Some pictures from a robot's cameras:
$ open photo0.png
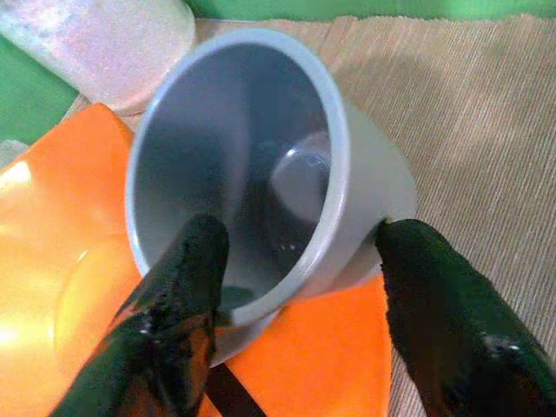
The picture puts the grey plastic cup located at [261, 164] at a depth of 15.2 cm.
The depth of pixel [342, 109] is 7.8 cm.
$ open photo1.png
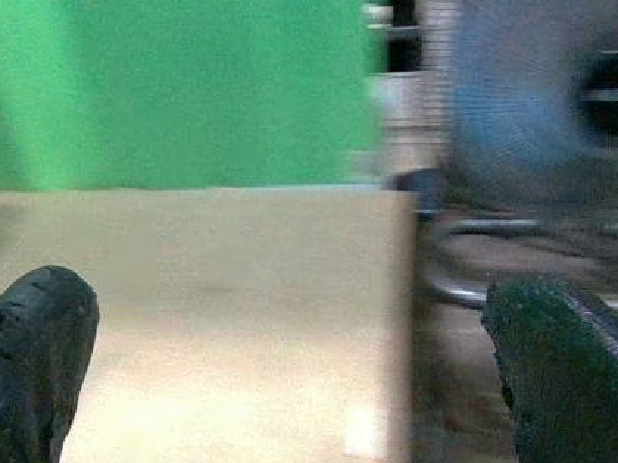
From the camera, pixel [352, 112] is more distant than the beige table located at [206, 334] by 14.3 cm.
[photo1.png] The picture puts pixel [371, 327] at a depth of 33.7 cm.
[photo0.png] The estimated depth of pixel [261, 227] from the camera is 15.9 cm.
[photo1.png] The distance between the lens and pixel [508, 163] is 85.0 cm.
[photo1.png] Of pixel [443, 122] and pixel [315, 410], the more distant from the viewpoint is pixel [443, 122].
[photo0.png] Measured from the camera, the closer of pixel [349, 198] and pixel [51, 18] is pixel [349, 198].
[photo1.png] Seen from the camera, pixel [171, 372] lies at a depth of 31.8 cm.
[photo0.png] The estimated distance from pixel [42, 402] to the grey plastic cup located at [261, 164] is 19.5 cm.
